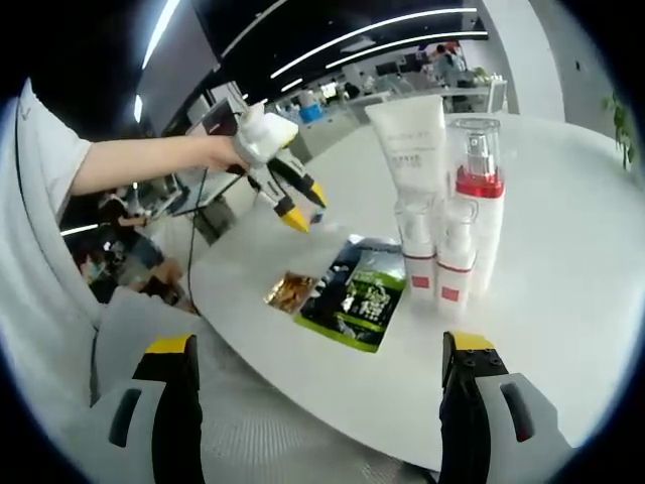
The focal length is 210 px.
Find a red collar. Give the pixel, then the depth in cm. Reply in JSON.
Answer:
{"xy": [477, 182], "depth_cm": 11.2}

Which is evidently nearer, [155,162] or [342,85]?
[155,162]

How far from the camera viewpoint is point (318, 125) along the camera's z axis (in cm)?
249.5

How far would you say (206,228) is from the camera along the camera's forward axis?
1.743 m

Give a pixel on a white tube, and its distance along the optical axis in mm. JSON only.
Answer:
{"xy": [411, 146], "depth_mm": 135}

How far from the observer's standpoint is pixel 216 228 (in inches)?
73.51

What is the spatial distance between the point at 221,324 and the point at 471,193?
1.191 ft

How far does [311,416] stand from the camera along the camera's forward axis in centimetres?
15.3

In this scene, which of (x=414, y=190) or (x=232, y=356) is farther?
(x=232, y=356)

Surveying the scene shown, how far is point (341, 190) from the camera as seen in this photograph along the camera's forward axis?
0.497m

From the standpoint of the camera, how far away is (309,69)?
342.4cm

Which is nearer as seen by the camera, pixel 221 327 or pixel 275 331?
pixel 275 331

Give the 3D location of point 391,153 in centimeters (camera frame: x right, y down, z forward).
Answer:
(5.6, -6.9, 14.9)

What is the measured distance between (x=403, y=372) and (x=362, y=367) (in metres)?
0.041

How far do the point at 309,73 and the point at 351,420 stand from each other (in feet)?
16.623

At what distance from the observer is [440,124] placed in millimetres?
112

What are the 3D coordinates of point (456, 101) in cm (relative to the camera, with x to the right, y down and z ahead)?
(206.2, -213.7, 218.7)

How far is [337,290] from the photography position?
263mm

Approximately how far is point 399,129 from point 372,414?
0.756 ft
